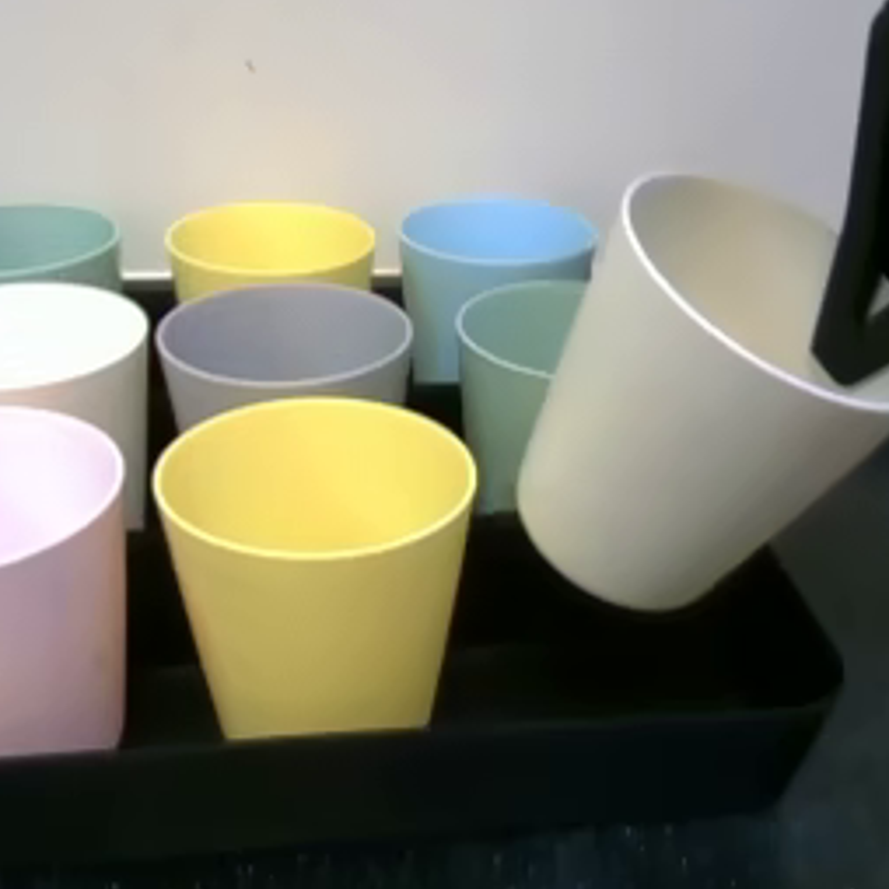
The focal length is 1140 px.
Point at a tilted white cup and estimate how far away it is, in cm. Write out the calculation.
Location: (677, 425)
Edge pixels: (593, 280), (795, 517)
Span in pixels = √((795 - 593)² + (517 - 280)²) = 311 px
Real span ≈ 6.2 cm
Distance from the camera = focal length × real span / span in pixels = 1140 × 6.2 / 311 = 22.7 cm
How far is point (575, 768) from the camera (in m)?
0.276
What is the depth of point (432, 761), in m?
0.268
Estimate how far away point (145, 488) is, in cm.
36.0
